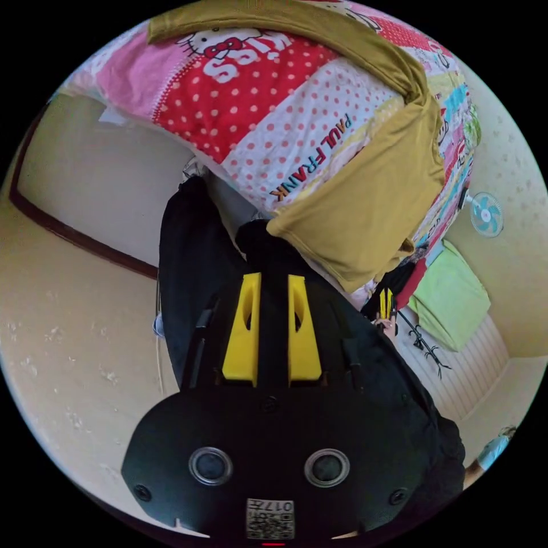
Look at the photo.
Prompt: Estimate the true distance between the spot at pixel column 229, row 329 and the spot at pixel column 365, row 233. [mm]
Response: 319

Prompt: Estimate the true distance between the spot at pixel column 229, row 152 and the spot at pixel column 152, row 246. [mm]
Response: 725

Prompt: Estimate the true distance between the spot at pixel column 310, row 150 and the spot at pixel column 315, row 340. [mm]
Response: 196

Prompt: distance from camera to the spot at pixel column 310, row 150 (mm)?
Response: 150

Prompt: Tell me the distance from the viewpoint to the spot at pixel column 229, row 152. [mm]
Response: 133

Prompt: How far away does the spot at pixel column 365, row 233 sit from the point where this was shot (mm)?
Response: 292

